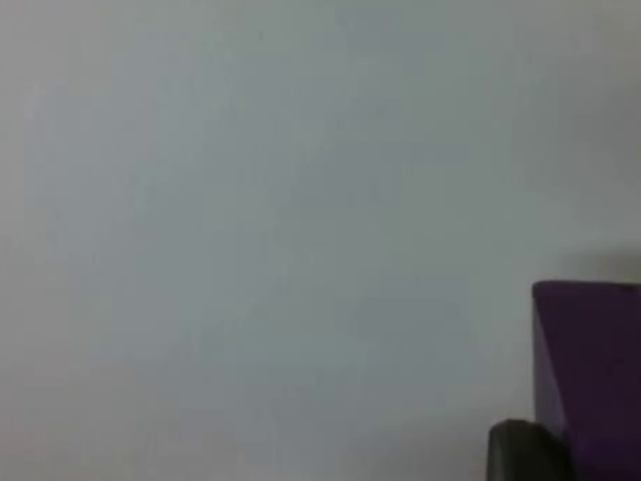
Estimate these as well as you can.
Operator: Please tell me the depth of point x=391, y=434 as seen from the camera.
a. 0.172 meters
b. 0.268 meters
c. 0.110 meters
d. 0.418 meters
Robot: a. 0.172 meters
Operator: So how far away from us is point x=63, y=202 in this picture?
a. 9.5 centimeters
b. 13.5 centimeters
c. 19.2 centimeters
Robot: c. 19.2 centimeters
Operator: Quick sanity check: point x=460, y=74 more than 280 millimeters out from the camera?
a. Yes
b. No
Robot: b. No
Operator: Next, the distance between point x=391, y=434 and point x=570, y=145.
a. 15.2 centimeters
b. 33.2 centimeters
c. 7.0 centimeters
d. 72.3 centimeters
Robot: c. 7.0 centimeters
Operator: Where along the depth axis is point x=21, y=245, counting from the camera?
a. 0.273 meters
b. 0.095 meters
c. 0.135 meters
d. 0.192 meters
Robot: d. 0.192 meters
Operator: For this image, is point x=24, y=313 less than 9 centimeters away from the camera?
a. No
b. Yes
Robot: a. No
